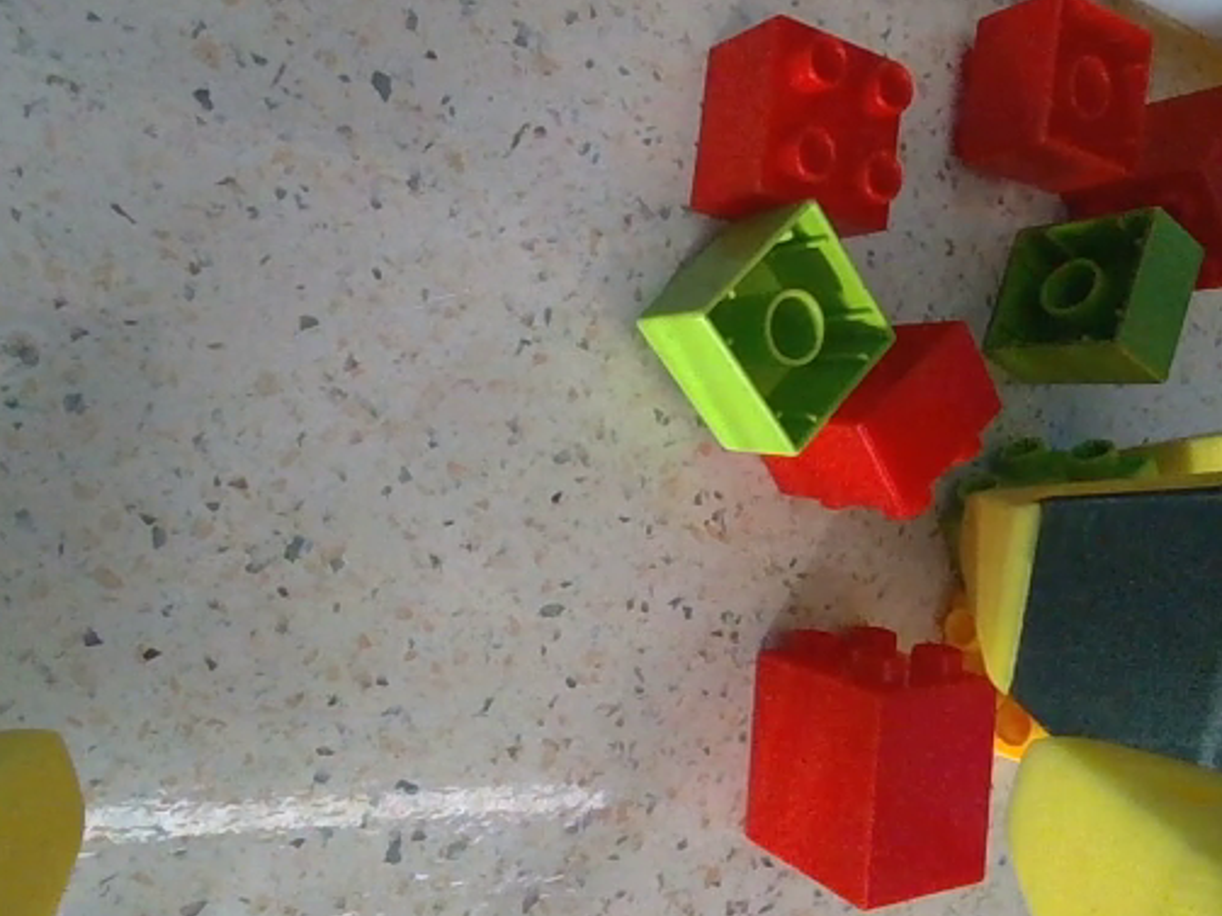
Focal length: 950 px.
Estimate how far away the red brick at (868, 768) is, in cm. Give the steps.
Physical size ≈ 4.3 cm
Endpoints: (752, 761), (992, 776)
Apparent size = √((992 − 752)² + (776 − 761)²) = 240 px
Distance = focal length × physical size / apparent size = 950 × 4.3 / 240 = 17.0 cm
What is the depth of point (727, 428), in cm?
16.9
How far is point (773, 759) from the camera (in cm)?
18.3
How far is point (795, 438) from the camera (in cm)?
16.2
